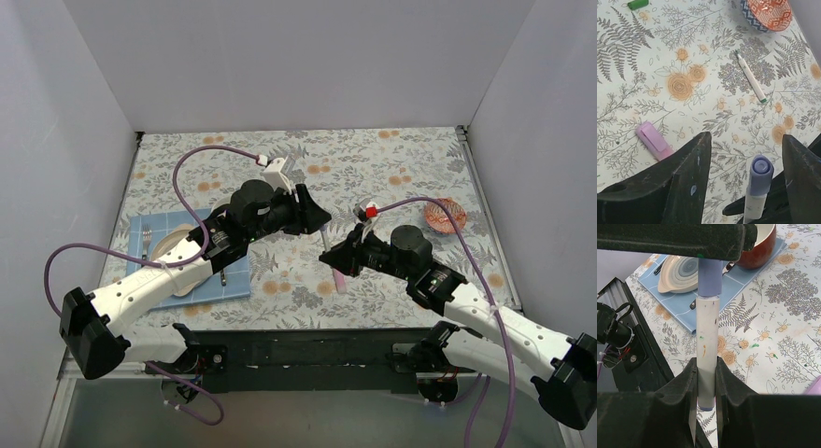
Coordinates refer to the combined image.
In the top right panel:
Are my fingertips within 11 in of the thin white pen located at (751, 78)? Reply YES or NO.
NO
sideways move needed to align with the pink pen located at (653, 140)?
left: 5.0 in
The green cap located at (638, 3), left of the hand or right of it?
left
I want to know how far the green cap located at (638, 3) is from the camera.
15.8 in
